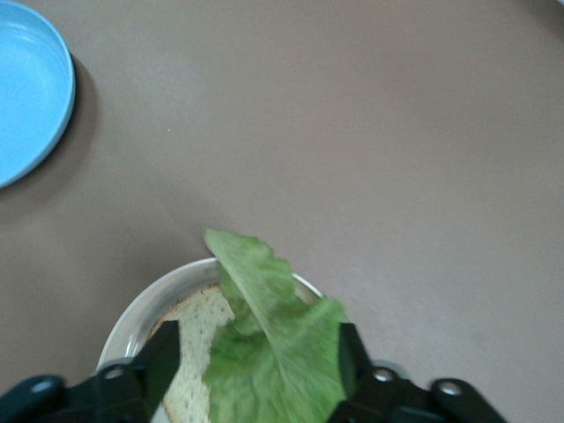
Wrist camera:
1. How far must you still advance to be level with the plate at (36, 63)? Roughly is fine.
18 cm more.
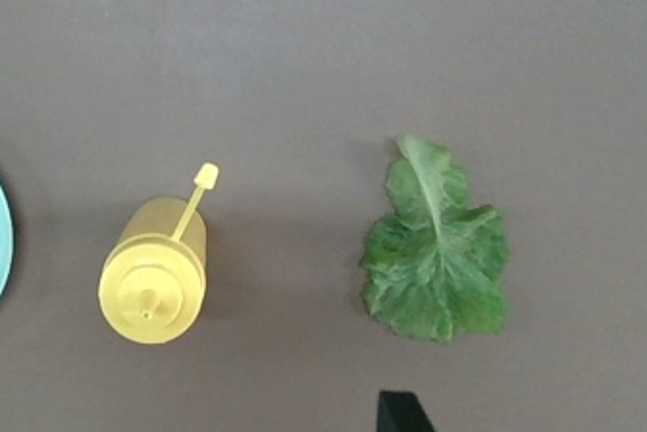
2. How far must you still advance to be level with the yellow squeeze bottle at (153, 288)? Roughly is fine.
26 cm more.
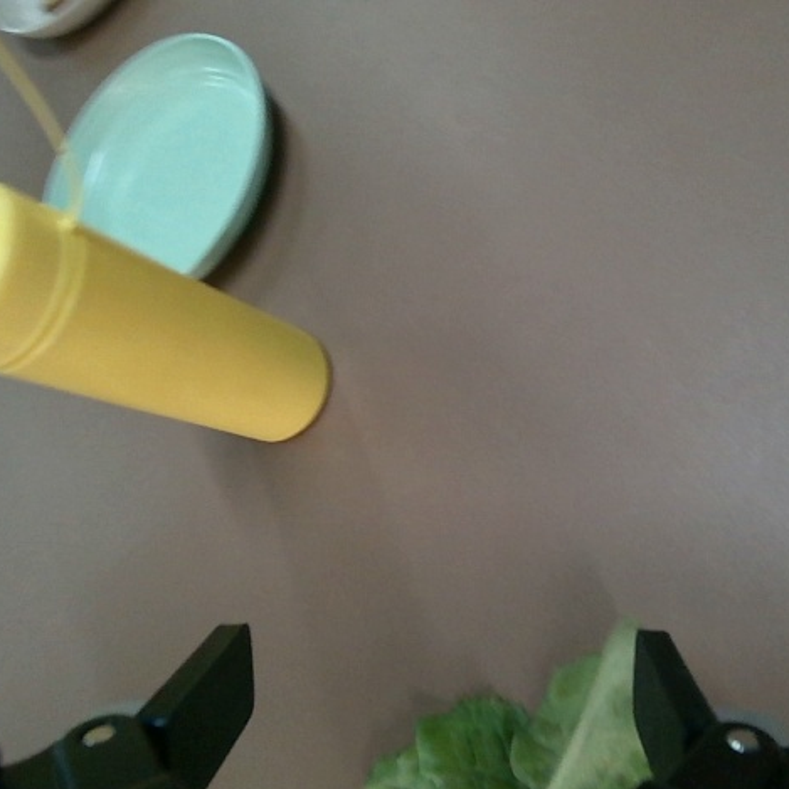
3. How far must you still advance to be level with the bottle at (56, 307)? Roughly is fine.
6 cm more.
